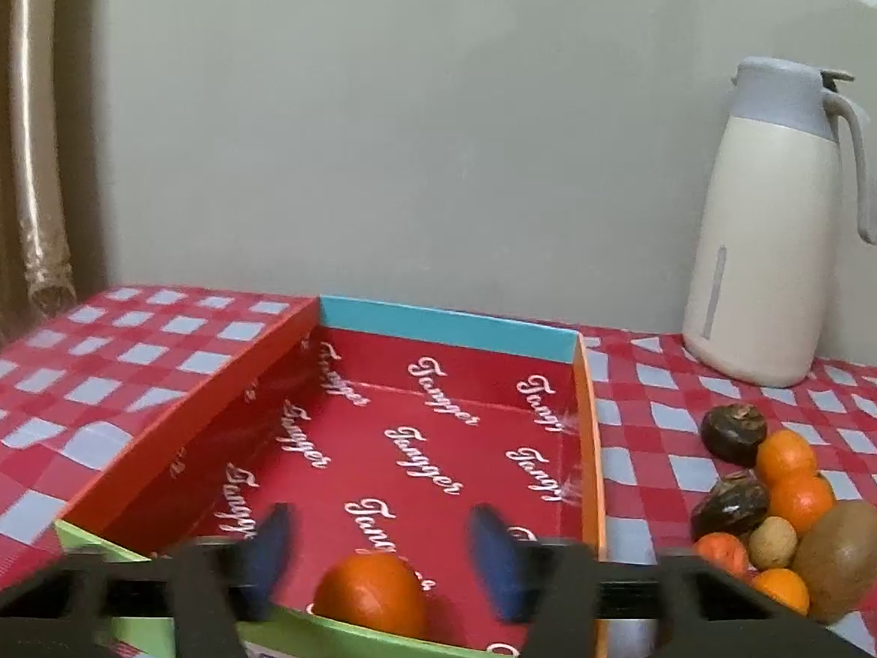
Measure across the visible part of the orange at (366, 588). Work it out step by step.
Actual span ≈ 3.6 cm
Edges: (321, 579), (430, 601)
Apparent span = √((430 − 321)² + (601 − 579)²) = 111 px
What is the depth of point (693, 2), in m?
0.381
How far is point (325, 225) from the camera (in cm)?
55.4
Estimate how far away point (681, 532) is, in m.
0.243
